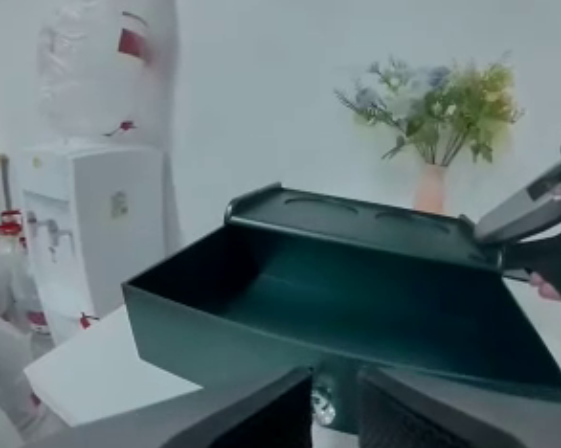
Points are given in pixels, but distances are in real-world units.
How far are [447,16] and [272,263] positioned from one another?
60.6 centimetres

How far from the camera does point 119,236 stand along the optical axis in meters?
0.694

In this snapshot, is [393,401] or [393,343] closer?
[393,401]

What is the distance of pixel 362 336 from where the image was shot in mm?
214

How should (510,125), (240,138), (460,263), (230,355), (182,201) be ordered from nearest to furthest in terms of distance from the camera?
(230,355), (460,263), (510,125), (240,138), (182,201)

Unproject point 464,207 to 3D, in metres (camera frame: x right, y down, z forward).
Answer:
(0.392, -0.036, 0.543)

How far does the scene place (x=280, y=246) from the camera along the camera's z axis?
25.7cm

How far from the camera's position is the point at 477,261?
0.203 metres

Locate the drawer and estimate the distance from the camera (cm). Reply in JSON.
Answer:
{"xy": [322, 305], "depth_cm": 25.0}

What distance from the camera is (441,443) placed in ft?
0.182

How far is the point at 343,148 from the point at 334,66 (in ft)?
0.601

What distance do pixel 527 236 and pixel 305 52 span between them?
23.16 inches

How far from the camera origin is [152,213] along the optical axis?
0.790 m

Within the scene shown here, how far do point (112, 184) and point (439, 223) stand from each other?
683 millimetres

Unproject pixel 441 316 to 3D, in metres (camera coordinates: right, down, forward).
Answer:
(0.142, 0.084, 0.226)

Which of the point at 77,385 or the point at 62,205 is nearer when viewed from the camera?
the point at 77,385

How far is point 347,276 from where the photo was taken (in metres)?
0.248

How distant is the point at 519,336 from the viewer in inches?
5.51
